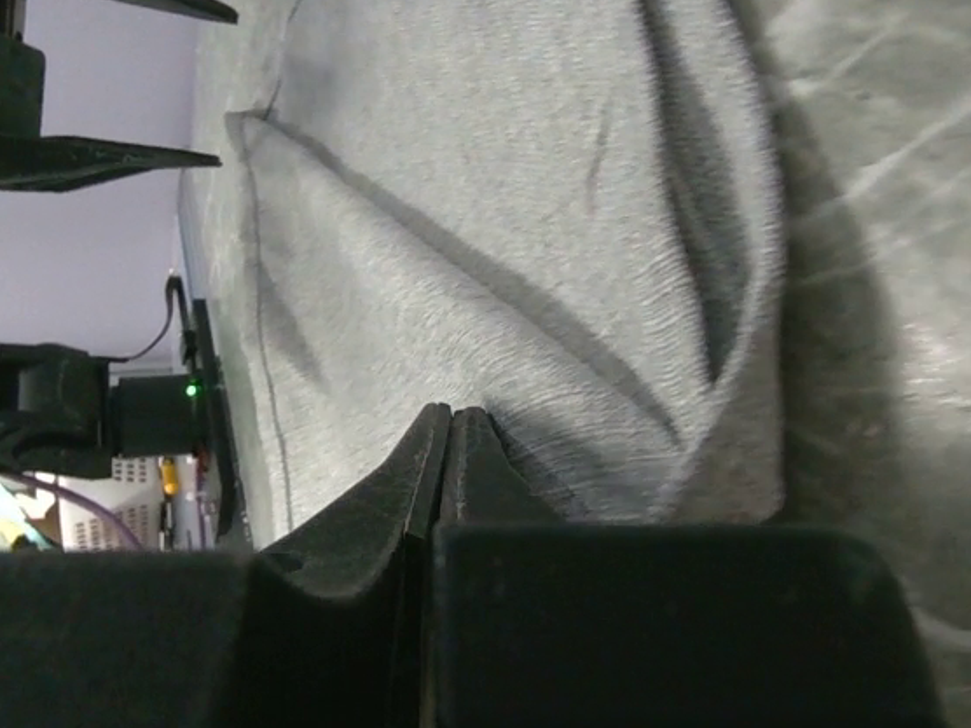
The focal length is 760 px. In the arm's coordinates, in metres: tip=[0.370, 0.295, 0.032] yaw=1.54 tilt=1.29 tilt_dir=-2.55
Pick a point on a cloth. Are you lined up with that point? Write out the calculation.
Cloth: at (489, 203)
Where the gripper would land if it went straight down: (521, 418)
Offset right in the image ≈ -0.015 m
Offset up in the image ≈ 0.048 m
Image right, in the arm's axes = (cos(yaw), sin(yaw)) = (cos(1.54), sin(1.54)) = (0.031, 1.000)
Image up, in the arm's axes = (-sin(yaw), cos(yaw)) = (-1.000, 0.031)
Move = offset right × image right + offset up × image up = -0.015 × (0.031, 1.000) + 0.048 × (-1.000, 0.031) = (-0.048, -0.014) m
New position = tip + move = (0.370, 0.295) + (-0.048, -0.014) = (0.322, 0.281) m
Length of the move = √((-0.048)² + (-0.014)²) = 0.050 m
Lined up (within 0.02 m)? 0.050 ≥ 0.02, so no
